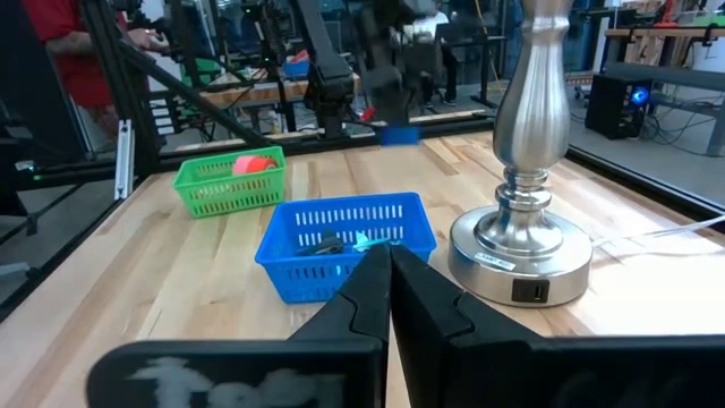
Question: How far is the small green box at x=218, y=193 from me, looking through this camera?
Answer: 50.9 centimetres

Question: For a 20 centimetres opening, is the small green box at x=218, y=193 narrow enough?
Answer: yes

Question: Tell me how far into the scene the blue bin at x=386, y=215 sits, measured from the camera.
Answer: 40.7 centimetres

Question: Estimate, in the real 3D scene, the distance from the small green box at x=218, y=193 to the blue bin at x=386, y=215.
Answer: 25.0 centimetres

